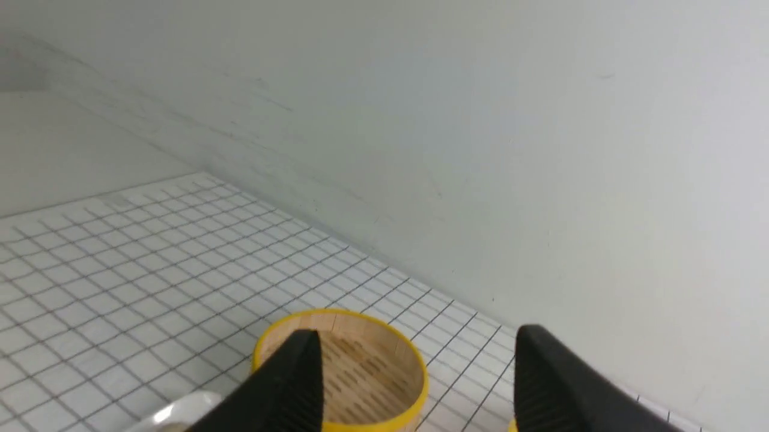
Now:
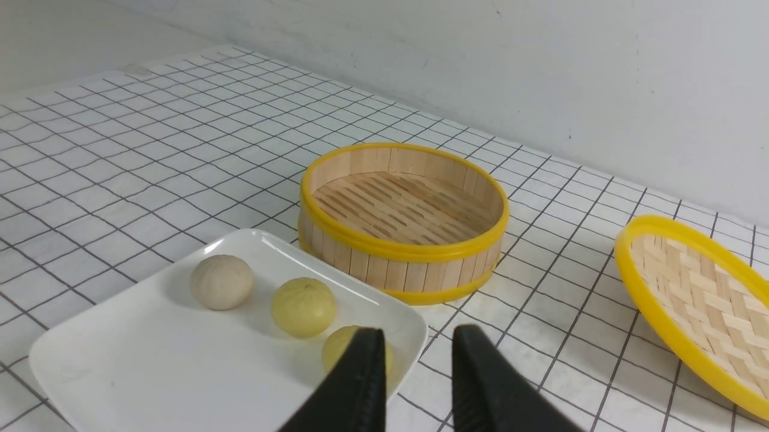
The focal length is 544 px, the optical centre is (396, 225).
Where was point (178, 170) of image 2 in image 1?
[145, 317]
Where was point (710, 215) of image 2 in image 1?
hidden
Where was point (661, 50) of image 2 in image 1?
[563, 244]
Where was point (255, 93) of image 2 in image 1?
[223, 231]
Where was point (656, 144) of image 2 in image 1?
[561, 316]
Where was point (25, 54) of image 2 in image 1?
[12, 175]
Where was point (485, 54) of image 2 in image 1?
[425, 222]
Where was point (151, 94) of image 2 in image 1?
[127, 228]
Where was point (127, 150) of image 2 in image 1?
[101, 292]
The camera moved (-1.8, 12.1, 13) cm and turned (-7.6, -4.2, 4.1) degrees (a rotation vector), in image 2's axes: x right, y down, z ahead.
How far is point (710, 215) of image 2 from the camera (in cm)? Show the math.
In image 1: hidden, so can't triangulate
Depth ≈ 73.1 cm
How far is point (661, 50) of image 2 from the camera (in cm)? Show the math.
In image 1: (563, 244)
Lens distortion: small
Without the rotation = (563, 244) rotated by (7.6, 4.2, -4.1) degrees = (607, 157)
Disparity in y = 157 − 50 = 107 px
Pixels from centre = 157 − 225 = -68 px
Depth = (focal length × move down − pixels from centre × move ahead) / disparity = (544 × 12.1 − (-68) × 13) / 107 = (6582.4 − (-884)) / 107 = 7466.4 / 107 = 69.8 cm
